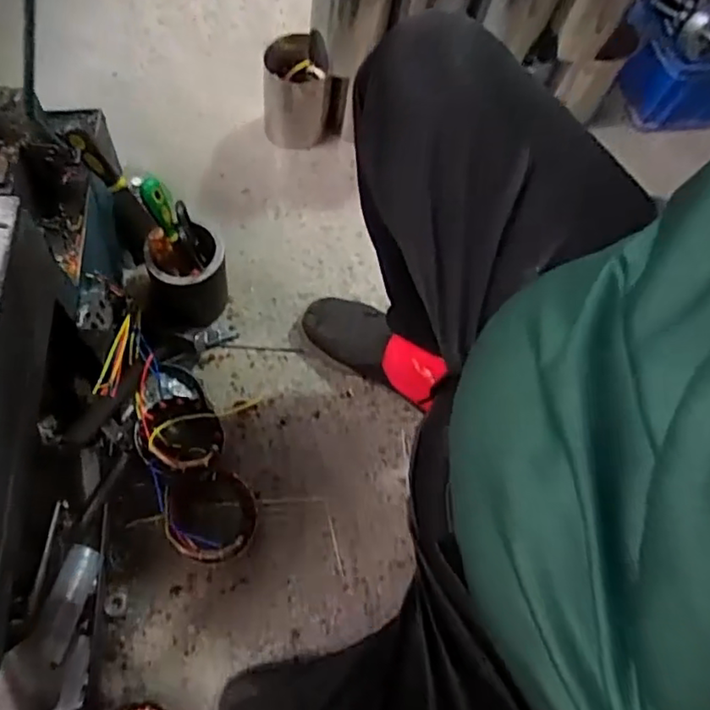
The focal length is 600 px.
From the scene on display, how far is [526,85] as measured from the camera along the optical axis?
556 millimetres

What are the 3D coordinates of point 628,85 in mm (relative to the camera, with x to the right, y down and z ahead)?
(447, -464, 1097)

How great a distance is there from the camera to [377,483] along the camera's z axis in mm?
870

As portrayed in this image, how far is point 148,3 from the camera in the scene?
1.20 metres

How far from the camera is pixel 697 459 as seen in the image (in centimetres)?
28.6

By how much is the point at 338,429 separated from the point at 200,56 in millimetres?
822

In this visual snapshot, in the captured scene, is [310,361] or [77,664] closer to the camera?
[77,664]

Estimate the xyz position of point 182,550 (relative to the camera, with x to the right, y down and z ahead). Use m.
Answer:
(-0.223, 0.242, 0.761)

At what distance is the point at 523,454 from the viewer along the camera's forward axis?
373 millimetres

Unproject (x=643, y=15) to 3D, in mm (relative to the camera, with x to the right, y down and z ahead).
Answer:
(468, -576, 1077)

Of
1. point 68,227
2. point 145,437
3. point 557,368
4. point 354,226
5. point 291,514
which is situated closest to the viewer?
point 557,368

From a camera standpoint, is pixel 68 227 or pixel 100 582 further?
pixel 100 582

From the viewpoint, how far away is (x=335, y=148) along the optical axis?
3.521 feet

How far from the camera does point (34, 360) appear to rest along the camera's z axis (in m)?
0.57

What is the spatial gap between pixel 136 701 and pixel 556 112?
774 mm

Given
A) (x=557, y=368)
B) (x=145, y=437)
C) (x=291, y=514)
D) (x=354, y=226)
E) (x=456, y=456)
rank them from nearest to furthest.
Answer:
(x=557, y=368)
(x=456, y=456)
(x=145, y=437)
(x=291, y=514)
(x=354, y=226)

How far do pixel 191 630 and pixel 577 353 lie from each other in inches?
24.49

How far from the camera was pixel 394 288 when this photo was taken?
0.79 meters

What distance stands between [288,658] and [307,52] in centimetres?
91.3

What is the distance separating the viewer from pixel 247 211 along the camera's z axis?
1.01m

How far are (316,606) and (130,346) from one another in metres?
0.41

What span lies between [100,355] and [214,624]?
36.4cm

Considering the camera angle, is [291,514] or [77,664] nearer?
[77,664]
